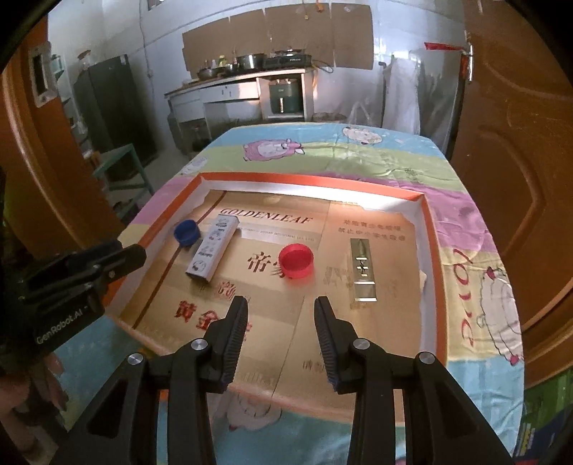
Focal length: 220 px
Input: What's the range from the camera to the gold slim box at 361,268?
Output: 16.9 cm.
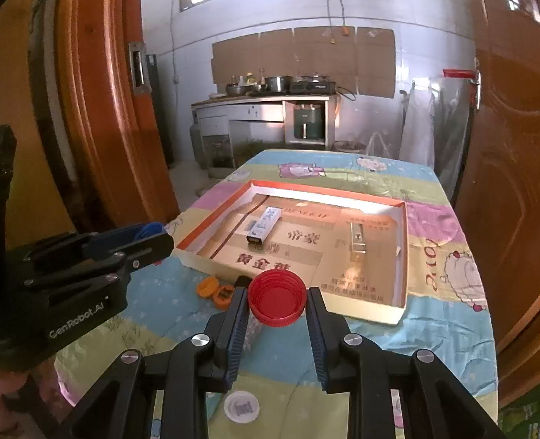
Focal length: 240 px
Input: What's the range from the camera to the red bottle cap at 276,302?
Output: 11.3 cm.
